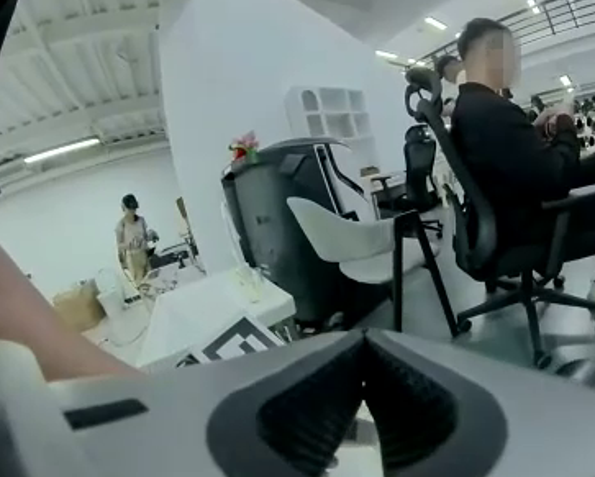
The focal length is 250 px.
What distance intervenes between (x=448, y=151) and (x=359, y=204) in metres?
0.790

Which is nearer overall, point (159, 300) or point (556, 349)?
point (556, 349)

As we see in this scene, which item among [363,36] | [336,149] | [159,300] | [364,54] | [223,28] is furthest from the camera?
[363,36]

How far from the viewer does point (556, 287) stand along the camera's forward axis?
0.832 meters

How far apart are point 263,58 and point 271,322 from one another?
9.070 ft

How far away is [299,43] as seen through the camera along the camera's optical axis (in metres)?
2.512

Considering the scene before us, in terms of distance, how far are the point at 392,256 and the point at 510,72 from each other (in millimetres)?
780

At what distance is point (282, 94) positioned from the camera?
251.2cm

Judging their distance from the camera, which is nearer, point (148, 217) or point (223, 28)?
point (223, 28)

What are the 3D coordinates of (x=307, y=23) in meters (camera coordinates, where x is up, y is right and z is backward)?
(2.734, -0.031, -2.551)

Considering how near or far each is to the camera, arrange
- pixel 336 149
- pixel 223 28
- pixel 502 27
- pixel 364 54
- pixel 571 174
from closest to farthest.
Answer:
pixel 571 174 → pixel 502 27 → pixel 336 149 → pixel 223 28 → pixel 364 54

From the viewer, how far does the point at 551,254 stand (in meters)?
0.498

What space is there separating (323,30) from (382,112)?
4.605 feet

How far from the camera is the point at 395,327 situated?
0.851m

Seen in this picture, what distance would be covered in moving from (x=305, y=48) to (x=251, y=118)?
1.216 m

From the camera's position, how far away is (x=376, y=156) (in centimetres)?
288.2

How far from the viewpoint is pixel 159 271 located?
205.3cm

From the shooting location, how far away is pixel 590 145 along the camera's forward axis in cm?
241.2

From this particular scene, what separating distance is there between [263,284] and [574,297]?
125.9cm

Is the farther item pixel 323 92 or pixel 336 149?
pixel 323 92

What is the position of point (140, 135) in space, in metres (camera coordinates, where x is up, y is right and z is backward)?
(1.715, -2.870, -4.043)

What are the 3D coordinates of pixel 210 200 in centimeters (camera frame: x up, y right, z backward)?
(22.8, -55.2, -157.6)

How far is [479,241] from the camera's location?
2.206ft
